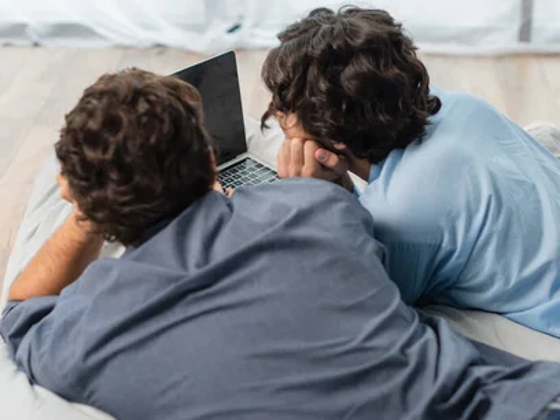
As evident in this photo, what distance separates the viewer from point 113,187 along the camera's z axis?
1365mm

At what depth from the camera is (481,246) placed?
66.2 inches

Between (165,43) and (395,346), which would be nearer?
(395,346)

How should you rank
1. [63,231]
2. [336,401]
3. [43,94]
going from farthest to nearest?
[43,94]
[63,231]
[336,401]

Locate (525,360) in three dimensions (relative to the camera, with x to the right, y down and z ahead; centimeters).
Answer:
(37, 23, 158)

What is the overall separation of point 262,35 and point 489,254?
92.6 inches

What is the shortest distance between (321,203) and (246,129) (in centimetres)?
102

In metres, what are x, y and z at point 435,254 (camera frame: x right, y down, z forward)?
(0.25, 0.07, 1.68)

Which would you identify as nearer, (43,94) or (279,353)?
(279,353)

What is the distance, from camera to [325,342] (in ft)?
4.23

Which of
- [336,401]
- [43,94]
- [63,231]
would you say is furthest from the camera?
[43,94]

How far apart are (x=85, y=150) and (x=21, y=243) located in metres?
0.75

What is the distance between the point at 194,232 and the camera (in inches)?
53.8

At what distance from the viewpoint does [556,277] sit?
1697 millimetres

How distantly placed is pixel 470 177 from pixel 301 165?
28 cm

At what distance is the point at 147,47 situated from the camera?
388cm

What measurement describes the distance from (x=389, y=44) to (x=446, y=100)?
0.58 ft

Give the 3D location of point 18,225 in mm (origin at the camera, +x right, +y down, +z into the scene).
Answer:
(-684, 41, 2778)

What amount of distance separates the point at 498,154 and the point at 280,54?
1.31 ft

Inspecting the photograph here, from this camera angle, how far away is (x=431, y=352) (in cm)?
135

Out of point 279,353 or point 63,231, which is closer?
point 279,353

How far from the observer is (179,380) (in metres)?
1.29

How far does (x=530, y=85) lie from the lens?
3.56 meters
